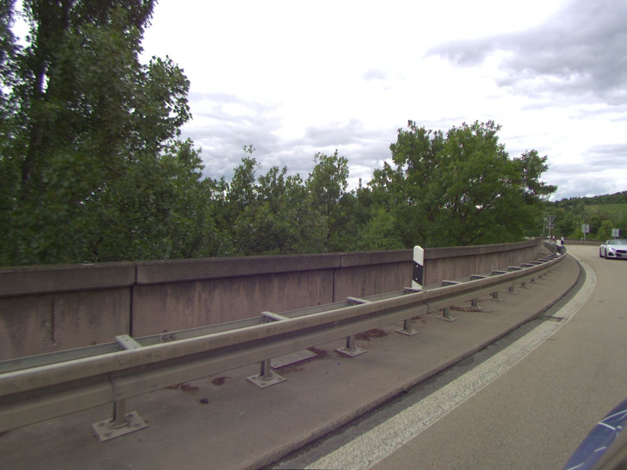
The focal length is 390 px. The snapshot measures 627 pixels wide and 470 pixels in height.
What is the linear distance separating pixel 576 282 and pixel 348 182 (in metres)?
12.2

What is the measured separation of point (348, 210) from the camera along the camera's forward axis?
23350mm

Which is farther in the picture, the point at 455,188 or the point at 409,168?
the point at 409,168

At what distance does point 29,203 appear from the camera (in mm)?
4034

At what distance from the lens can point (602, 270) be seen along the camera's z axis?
660 inches

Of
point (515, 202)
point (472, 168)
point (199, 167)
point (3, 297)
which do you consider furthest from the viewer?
point (515, 202)

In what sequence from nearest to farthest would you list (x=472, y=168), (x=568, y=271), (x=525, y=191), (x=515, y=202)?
(x=568, y=271), (x=472, y=168), (x=515, y=202), (x=525, y=191)

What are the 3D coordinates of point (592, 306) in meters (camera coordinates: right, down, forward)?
(5.88, 1.45, 8.46)

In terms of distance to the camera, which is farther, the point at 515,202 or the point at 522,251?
the point at 515,202

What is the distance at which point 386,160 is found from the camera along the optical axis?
84.7 feet

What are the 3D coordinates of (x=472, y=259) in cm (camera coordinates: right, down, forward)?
(404, 59, 1007)

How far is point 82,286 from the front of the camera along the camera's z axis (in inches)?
129

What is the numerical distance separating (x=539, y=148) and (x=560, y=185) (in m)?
2.99

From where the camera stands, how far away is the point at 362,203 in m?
24.9

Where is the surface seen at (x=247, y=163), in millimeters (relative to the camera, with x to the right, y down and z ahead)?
(-2963, -3093, 17447)

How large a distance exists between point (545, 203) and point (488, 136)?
16.5 feet

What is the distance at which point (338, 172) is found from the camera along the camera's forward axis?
2251 centimetres

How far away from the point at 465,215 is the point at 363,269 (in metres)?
21.5

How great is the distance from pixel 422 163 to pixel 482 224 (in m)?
4.90

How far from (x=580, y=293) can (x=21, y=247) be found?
11.6m

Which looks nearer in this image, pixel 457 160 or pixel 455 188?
pixel 455 188

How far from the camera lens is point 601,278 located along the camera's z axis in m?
13.6

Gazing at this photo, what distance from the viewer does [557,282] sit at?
453 inches
